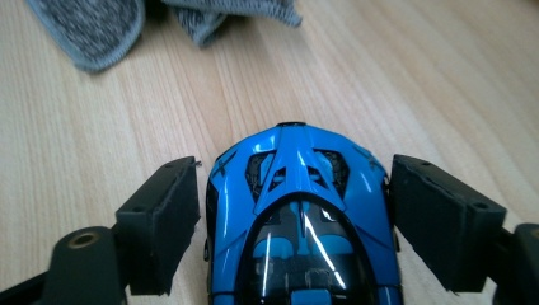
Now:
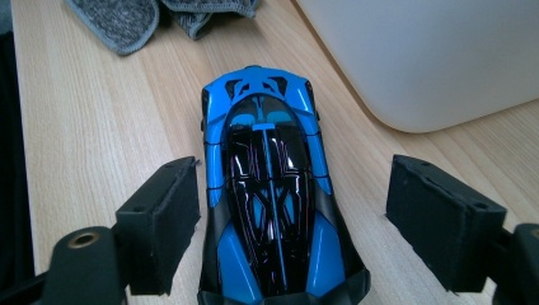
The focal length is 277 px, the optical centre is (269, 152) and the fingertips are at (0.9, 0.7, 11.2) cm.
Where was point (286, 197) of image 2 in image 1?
out of view
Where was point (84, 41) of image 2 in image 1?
[38, 41]
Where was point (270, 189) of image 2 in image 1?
out of view
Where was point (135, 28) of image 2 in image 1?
[110, 27]
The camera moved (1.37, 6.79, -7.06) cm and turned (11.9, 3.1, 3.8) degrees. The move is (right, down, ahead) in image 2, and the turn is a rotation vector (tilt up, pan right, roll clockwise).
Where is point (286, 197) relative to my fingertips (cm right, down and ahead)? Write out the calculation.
In image 1: out of view, so can't triangulate
Estimated depth ≈ 12.7 cm
Right of the camera = (x − centre x) × depth / focal length = (286 − 269) × 12.7 / 277 = 0.8 cm
Down from the camera = (y − centre y) × depth / focal length = (197 − 152) × 12.7 / 277 = 2.1 cm
Offset = (right, down, depth) − fingertips = (0.8, 2.1, 12.7) − (0.9, 0.7, 11.2) = (-0.1, 1.4, 1.5) cm
If I closed now, would that point be between the fingertips? no
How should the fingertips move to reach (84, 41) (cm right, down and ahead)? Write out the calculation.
In image 1: (38, 41)
Lens distortion: small
Corrected for the turn = (38, 41) rotated by (-11.9, -3.1, -3.8) degrees = (20, 115)
Disparity in y = 115 − 41 = 74 px
Pixels from centre = 115 − 152 = -37 px
Depth = (focal length × move down − pixels from centre × move ahead) / disparity = (277 × 6.79 − (-37) × (-7.06)) / 74 = (1880.83 − 261.22) / 74 = 1619.61 / 74 = 21.9 cm
Right of the camera = (x − centre x) × depth / focal length = (84 − 269) × 21.9 / 277 = -14.6 cm
Down from the camera = (y − centre y) × depth / focal length = (41 − 152) × 21.9 / 277 = -8.8 cm
Offset = (right, down, depth) − fingertips = (-14.6, -8.8, 21.9) − (0.9, 0.7, 11.2) = (-15.5, -9.5, 10.7) cm
If I closed now, would that point be between the fingertips? no
